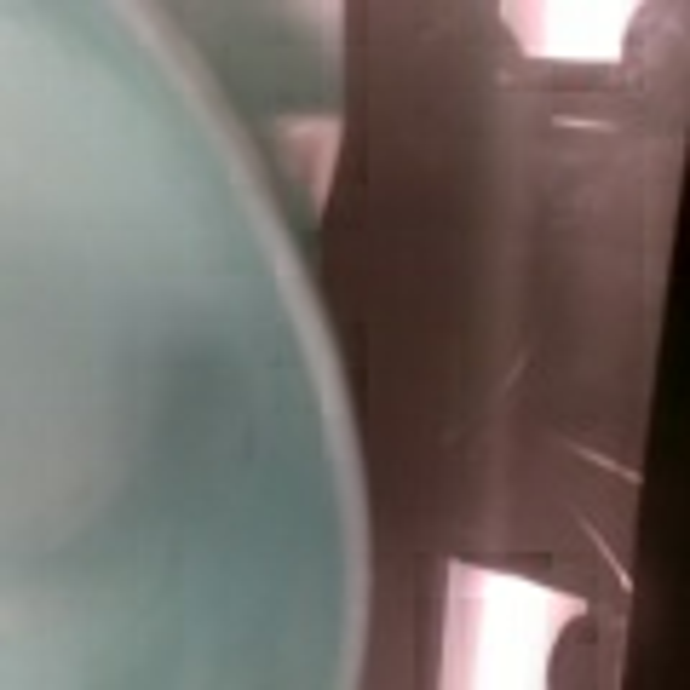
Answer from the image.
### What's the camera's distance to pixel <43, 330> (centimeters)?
11.2 cm

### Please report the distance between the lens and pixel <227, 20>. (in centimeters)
10.2 cm

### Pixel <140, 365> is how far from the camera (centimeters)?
11.1 cm

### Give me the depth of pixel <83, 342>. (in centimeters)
11.2 cm

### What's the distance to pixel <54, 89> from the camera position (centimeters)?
9.9 cm

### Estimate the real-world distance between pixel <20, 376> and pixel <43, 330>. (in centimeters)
0.8 cm

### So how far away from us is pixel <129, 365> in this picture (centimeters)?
11.1 cm

